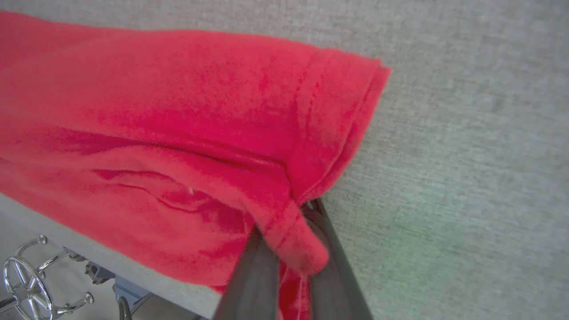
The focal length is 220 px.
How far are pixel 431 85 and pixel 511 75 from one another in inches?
1.00

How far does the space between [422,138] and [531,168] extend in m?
0.04

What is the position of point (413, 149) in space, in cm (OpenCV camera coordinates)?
(5.2, -0.4, 8.8)

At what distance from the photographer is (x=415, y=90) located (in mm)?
84

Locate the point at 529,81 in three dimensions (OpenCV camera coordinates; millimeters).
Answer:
(85, -27, 72)

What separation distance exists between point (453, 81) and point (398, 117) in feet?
0.07

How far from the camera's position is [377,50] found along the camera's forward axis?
0.08 meters

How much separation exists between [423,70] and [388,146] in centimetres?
3.1

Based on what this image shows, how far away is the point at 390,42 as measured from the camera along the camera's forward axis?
0.08m

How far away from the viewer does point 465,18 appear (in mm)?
73

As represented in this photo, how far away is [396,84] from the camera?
8.5cm

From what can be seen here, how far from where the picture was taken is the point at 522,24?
0.07 meters

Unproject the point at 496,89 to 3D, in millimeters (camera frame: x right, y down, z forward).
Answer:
(77, -25, 77)

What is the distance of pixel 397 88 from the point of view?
85 mm

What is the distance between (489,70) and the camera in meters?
0.08

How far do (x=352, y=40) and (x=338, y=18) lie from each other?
0.01 meters

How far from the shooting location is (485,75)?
7.7 cm

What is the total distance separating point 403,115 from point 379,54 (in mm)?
26
